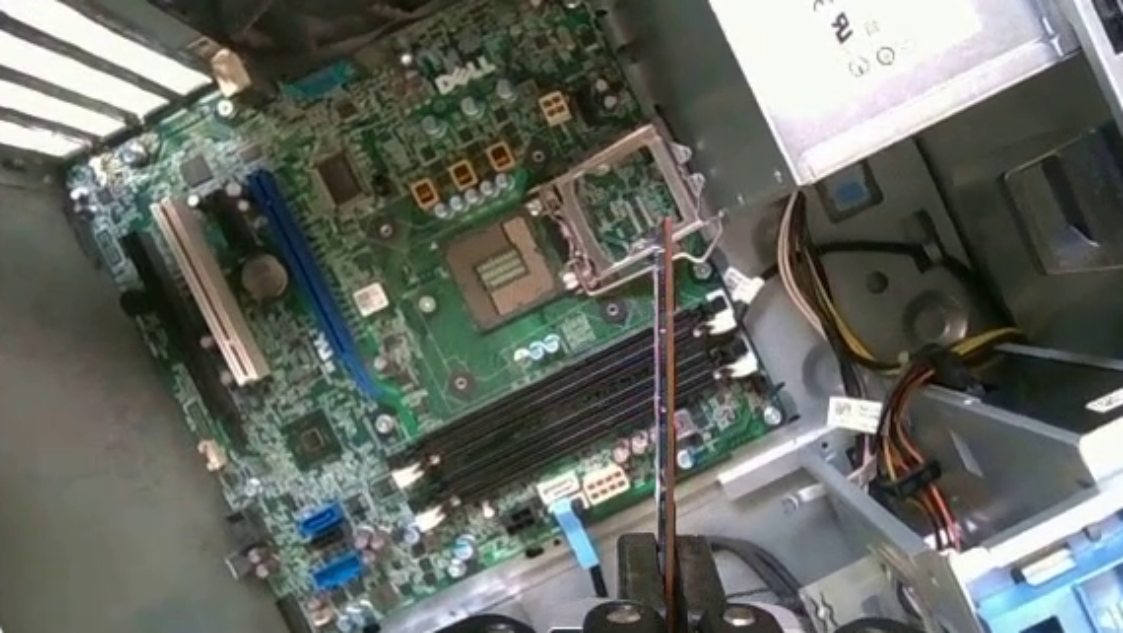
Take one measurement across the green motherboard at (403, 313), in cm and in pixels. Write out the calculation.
Actual size ≈ 24.9 cm
Edges: (183, 409), (697, 187)
Apparent size = √((697 - 183)² + (409 - 187)²) = 560 px
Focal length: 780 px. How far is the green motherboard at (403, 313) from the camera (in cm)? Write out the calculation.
Depth = focal length · actual size / apparent size = 780 · 24.9 / 560 = 34.7 cm
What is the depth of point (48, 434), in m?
0.28
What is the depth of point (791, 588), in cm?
35.2
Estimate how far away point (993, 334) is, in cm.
32.0
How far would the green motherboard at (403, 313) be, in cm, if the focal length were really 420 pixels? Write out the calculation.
Depth = focal length · actual size / apparent size = 420 · 24.9 / 560 = 18.7 cm
